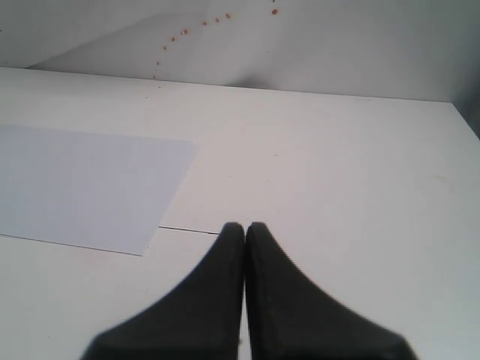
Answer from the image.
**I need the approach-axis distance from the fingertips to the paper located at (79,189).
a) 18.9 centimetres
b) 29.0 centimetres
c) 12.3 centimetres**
b)

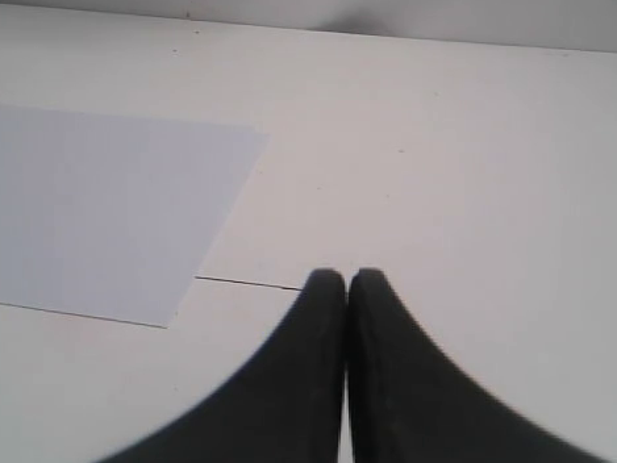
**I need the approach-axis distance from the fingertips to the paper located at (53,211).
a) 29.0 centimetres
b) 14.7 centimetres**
a)

